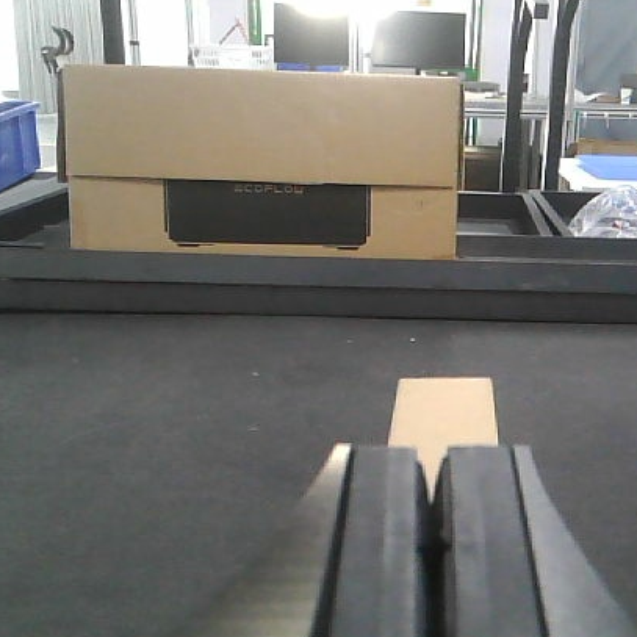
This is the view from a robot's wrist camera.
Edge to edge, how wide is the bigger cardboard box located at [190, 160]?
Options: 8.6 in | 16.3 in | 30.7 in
8.6 in

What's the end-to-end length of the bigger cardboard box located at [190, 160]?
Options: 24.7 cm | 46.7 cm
46.7 cm

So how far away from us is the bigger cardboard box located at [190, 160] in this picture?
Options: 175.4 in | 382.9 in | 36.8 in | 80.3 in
36.8 in

